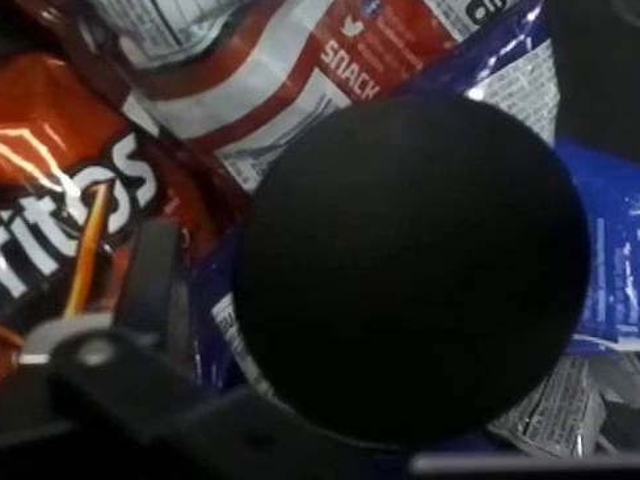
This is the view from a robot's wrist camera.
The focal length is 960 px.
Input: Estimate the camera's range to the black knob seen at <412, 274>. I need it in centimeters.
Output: Approximately 14.9 centimeters.
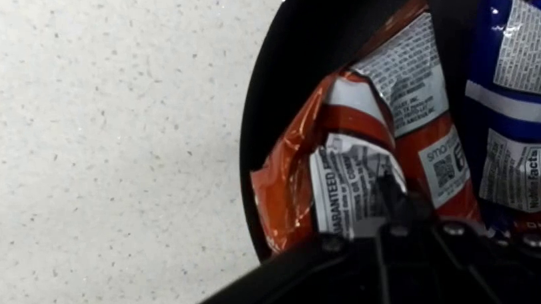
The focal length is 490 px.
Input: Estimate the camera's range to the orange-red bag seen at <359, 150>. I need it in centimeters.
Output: Approximately 15.8 centimeters.
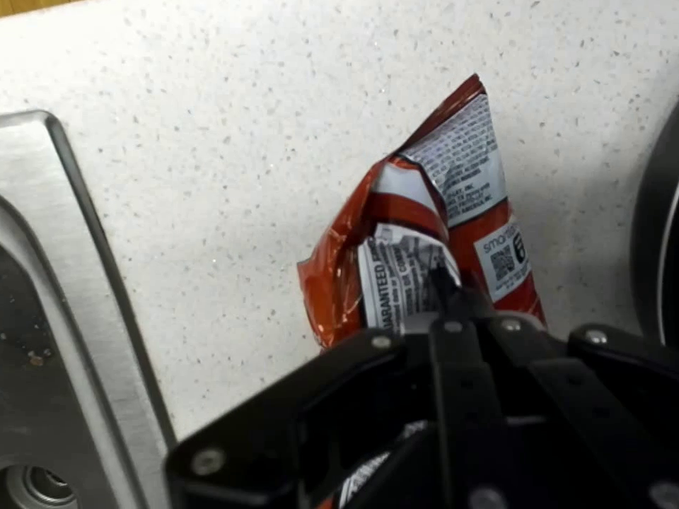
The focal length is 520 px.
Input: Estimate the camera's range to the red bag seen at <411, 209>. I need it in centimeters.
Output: Approximately 16.1 centimeters.
